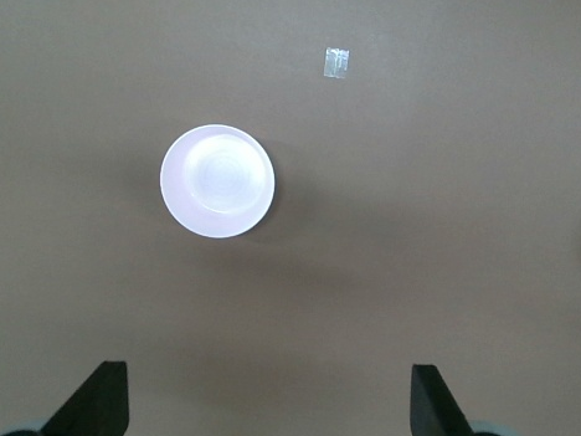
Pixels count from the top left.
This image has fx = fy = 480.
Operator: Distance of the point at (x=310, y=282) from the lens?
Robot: The point at (x=310, y=282) has a depth from the camera of 0.572 m.
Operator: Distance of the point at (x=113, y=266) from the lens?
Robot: The point at (x=113, y=266) has a depth from the camera of 0.573 m.
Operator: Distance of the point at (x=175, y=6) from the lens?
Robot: The point at (x=175, y=6) has a depth from the camera of 0.499 m.
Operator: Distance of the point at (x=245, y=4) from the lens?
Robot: The point at (x=245, y=4) has a depth from the camera of 0.496 m.
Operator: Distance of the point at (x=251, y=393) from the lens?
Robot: The point at (x=251, y=393) has a depth from the camera of 0.610 m.
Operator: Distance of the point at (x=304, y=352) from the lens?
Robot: The point at (x=304, y=352) has a depth from the camera of 0.595 m.
